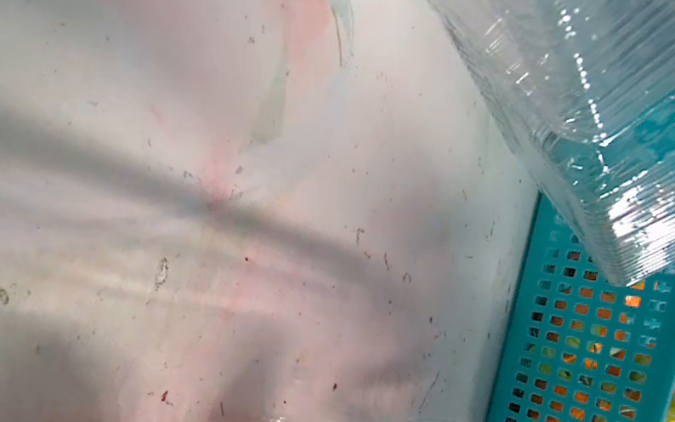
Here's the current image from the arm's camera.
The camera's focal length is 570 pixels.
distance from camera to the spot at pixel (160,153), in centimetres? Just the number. 15.4
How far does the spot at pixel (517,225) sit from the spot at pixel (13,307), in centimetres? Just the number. 35.9
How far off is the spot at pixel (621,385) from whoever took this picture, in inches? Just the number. 15.2
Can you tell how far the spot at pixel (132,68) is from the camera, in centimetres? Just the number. 14.4
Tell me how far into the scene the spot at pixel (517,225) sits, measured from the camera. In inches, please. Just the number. 16.6
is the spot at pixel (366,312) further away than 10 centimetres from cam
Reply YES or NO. YES
